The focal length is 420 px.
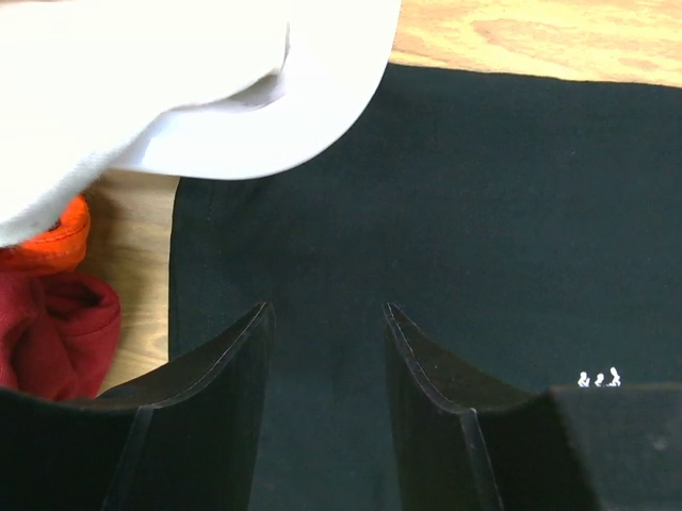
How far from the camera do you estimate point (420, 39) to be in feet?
0.615

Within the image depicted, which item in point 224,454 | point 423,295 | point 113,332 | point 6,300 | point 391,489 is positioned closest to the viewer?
point 224,454

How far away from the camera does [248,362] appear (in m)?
0.107

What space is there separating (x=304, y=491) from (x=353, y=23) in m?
0.235

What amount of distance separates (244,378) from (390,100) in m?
0.145

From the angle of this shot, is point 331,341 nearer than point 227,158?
No

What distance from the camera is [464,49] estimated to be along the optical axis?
189 mm

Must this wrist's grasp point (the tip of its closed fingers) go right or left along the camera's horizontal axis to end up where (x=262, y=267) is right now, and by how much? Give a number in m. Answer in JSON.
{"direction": "left", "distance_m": 0.034}

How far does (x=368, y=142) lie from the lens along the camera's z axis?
19.7 centimetres

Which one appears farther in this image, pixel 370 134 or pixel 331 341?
pixel 331 341

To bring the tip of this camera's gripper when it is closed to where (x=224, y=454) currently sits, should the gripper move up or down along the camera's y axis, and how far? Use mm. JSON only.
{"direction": "down", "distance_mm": 21}

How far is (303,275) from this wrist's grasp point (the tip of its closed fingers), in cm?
6.3

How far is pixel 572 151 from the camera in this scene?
201 millimetres

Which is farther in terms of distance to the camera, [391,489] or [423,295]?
[391,489]

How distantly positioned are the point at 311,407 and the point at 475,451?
0.188 m

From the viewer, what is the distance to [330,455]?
0.232 m

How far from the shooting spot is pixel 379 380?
22.4 cm

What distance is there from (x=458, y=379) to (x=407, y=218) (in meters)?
0.133

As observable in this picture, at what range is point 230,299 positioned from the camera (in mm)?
212

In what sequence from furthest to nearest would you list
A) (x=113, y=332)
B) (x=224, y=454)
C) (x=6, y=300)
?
(x=113, y=332)
(x=6, y=300)
(x=224, y=454)

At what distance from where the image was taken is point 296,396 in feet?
0.734

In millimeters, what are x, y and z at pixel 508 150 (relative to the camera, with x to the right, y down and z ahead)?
(79, -53, 200)

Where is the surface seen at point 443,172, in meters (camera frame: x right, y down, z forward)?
(0.048, -0.042, 0.201)

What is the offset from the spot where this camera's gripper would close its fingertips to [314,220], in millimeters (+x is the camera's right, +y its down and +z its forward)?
(-8, -38, 55)

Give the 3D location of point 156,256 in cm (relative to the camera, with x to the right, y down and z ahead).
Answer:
(-9.3, -0.2, 20.5)

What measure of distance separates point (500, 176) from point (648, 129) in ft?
0.245

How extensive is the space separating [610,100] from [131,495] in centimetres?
23.6
